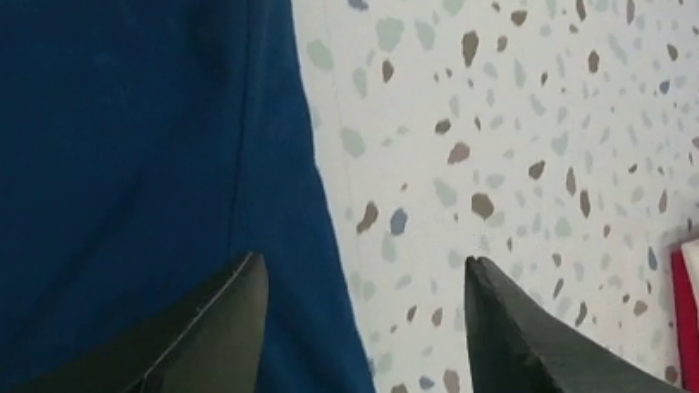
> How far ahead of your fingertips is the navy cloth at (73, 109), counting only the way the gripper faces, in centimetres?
It's 11.7 cm.
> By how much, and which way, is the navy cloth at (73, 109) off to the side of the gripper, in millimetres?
Estimate: 125 mm left.
